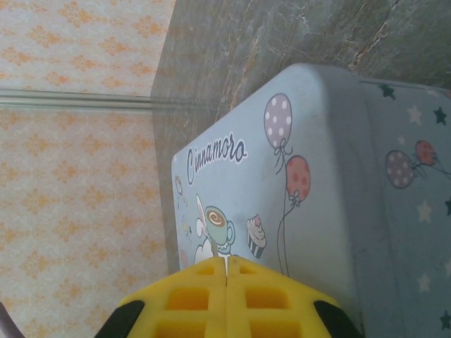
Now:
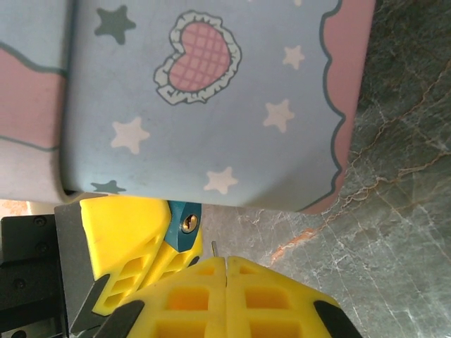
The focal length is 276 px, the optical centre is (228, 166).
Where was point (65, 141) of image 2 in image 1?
moved
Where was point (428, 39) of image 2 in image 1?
out of view
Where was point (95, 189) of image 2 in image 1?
moved
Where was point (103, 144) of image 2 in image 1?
moved
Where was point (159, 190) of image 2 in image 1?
moved
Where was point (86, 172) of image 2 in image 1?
moved
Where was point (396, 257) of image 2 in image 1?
out of view
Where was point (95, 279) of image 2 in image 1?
out of view
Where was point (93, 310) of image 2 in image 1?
out of view
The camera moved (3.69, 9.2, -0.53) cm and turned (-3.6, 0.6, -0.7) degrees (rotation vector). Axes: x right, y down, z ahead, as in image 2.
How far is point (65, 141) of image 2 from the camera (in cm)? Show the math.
Same point in image 1: it moved, so can't triangulate
Estimated depth: about 5.2 cm
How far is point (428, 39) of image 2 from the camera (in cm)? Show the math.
Same point in image 1: out of view, so can't triangulate
Estimated depth: about 9.1 cm
